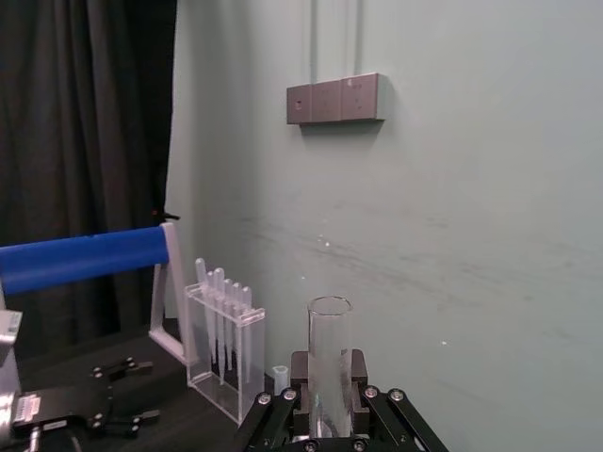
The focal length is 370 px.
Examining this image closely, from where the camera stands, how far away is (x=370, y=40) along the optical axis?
788mm

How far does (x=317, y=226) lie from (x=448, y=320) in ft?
1.294

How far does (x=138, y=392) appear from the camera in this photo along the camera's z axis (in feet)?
2.176

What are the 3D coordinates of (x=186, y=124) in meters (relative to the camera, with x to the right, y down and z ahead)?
(-0.449, -0.405, 1.394)

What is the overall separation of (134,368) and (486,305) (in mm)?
600

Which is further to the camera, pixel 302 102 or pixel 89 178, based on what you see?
pixel 89 178

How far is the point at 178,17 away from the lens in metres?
1.341

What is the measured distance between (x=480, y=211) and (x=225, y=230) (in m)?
0.854

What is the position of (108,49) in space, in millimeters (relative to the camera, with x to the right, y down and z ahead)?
(-524, -488, 980)

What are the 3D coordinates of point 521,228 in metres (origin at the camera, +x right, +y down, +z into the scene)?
(0.366, -0.006, 0.624)

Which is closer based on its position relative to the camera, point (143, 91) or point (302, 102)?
point (302, 102)

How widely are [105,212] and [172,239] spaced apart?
0.352 m

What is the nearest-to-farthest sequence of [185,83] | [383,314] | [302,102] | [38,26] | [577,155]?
[577,155] → [383,314] → [302,102] → [38,26] → [185,83]

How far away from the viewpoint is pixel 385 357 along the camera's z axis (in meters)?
0.860

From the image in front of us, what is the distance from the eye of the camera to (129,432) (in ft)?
1.465

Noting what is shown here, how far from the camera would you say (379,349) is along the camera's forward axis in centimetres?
87.1

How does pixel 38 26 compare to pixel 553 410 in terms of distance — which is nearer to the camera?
pixel 553 410

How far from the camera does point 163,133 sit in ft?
4.064

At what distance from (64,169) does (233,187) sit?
487mm

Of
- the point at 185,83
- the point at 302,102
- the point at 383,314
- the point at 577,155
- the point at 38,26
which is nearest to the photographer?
the point at 577,155

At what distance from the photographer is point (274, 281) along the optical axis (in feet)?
3.676

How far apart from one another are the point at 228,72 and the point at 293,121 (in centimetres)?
37.1

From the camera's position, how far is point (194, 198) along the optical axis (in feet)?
4.639
